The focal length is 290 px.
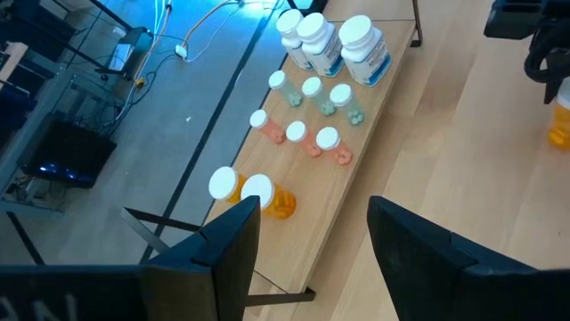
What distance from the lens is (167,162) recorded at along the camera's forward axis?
207.0 centimetres

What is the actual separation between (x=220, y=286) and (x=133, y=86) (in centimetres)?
319.2

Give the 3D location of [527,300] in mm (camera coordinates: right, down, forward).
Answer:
(36, 20, 43)

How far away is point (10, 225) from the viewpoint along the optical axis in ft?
9.710

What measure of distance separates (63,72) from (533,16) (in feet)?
10.262

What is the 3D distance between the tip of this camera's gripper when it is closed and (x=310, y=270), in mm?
263

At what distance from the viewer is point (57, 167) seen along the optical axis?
230.9 cm

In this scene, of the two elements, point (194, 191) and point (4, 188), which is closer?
point (194, 191)

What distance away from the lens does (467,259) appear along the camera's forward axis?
0.060 meters

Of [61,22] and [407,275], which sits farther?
[61,22]

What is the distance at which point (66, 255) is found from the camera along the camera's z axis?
2264 mm

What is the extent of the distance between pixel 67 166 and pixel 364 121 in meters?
2.745

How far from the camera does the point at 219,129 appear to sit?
193.6 cm

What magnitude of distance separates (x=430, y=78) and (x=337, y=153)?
0.183m

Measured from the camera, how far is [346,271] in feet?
1.211

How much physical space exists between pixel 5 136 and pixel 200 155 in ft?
5.565

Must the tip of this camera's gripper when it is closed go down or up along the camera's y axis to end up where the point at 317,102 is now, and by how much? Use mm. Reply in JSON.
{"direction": "up", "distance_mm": 100}

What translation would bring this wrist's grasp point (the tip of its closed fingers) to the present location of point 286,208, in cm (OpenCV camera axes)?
(-1.2, 3.9, 26.6)

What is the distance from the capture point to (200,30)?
2.562 meters

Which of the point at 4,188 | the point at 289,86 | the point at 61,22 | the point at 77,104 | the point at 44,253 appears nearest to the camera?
the point at 289,86

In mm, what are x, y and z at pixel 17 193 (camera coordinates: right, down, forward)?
(-2329, 254, 2458)

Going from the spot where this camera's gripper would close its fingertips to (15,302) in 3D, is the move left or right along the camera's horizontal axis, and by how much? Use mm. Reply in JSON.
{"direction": "left", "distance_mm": 44}

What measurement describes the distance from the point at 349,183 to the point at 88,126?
9.753 ft

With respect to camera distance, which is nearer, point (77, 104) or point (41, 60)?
point (41, 60)

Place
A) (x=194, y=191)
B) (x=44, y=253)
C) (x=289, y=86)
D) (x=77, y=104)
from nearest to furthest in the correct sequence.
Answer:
(x=289, y=86)
(x=194, y=191)
(x=44, y=253)
(x=77, y=104)

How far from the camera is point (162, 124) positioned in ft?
7.504

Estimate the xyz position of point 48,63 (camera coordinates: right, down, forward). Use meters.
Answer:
(-1.966, -0.820, 2.344)
